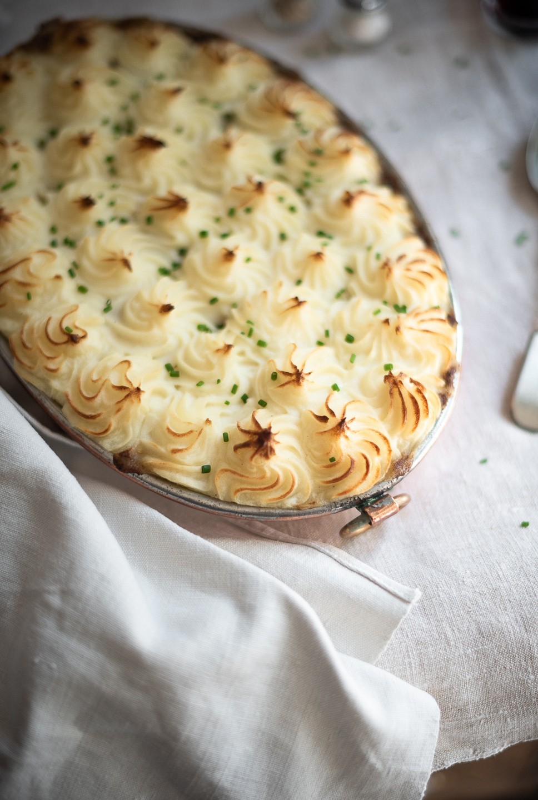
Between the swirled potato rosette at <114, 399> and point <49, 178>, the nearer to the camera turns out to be the swirled potato rosette at <114, 399>.
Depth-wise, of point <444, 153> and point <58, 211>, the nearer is point <58, 211>.
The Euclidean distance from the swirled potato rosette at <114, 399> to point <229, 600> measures 10.8 cm.
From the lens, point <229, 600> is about 48.5 cm away.
